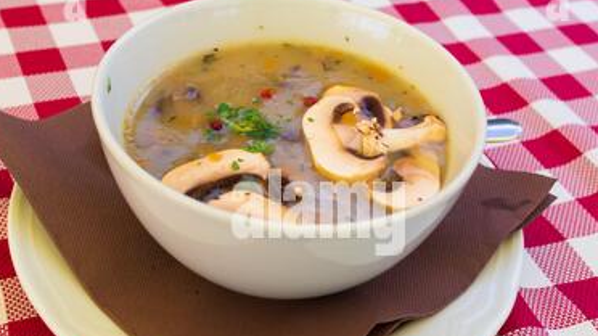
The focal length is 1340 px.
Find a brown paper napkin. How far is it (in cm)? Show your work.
Pixel: (216, 317)
Endpoints: (47, 230), (442, 307)
Span in the image = √((442 − 47)² + (307 − 230)²) = 402 px
Actual span ≈ 14.1 cm
Distance from the camera = focal length × actual span ÷ span in the image = 1340 × 14.1 ÷ 402 = 47.0 cm
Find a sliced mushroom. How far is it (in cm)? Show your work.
Pixel: (216, 169)
Endpoints: (163, 180), (266, 159)
Span in the image = √((266 − 163)² + (180 − 159)²) = 105 px
Actual span ≈ 3.7 cm
Distance from the camera = focal length × actual span ÷ span in the image = 1340 × 3.7 ÷ 105 = 47.2 cm
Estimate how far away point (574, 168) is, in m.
0.59
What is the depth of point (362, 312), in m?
0.46
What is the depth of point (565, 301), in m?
0.51
